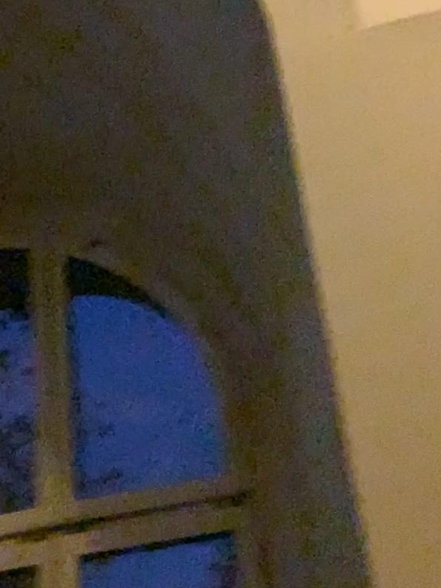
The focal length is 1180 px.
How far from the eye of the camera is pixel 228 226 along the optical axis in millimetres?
2946

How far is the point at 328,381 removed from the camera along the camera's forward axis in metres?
1.73

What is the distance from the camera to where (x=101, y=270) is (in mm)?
3730

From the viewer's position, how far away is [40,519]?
320 centimetres

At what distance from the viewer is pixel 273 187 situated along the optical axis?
2317 mm

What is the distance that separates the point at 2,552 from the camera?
320 centimetres

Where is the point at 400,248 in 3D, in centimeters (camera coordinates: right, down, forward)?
(27, -7, 181)

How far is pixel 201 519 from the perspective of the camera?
10.3 feet

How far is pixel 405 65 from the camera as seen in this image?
1.96m

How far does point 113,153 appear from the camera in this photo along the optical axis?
330 centimetres
